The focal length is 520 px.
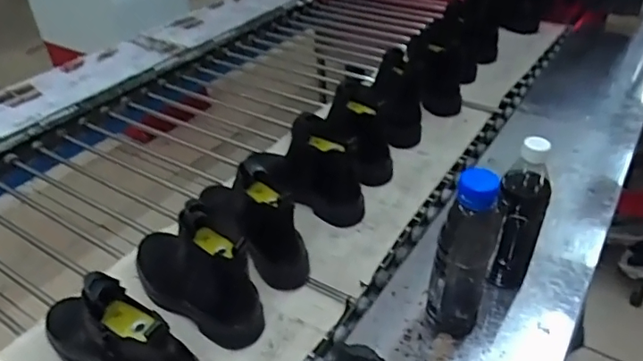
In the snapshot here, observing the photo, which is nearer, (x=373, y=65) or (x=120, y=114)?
(x=120, y=114)

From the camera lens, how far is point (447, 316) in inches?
24.01

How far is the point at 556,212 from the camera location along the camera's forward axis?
78.9cm

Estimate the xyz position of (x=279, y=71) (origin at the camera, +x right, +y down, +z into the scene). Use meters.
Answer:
(-0.109, -0.281, 1.327)

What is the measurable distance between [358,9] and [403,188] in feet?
3.169

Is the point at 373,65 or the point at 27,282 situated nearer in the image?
the point at 27,282

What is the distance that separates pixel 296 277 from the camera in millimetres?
740

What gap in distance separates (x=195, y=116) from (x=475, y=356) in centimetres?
79.9

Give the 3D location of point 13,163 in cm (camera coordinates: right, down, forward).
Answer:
(-60.6, -3.3, 101.7)

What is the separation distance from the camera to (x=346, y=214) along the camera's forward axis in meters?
0.838

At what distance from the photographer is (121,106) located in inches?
47.02

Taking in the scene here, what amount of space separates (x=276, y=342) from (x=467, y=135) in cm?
60.2

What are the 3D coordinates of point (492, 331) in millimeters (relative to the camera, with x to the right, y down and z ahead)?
(209, 184, 631)

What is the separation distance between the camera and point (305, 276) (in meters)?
0.744

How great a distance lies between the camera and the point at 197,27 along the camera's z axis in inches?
61.57

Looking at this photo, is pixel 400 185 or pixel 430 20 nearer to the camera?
pixel 400 185

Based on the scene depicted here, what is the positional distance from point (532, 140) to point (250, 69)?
90.4 cm

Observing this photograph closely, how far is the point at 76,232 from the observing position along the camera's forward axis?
859 mm

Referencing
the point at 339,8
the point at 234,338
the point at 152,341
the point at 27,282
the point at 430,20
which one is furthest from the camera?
the point at 339,8

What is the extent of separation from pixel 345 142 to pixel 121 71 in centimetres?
77.4

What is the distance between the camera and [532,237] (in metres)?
0.641

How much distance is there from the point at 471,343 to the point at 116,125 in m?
0.884

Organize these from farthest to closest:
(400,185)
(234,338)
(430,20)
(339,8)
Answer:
(339,8)
(430,20)
(400,185)
(234,338)
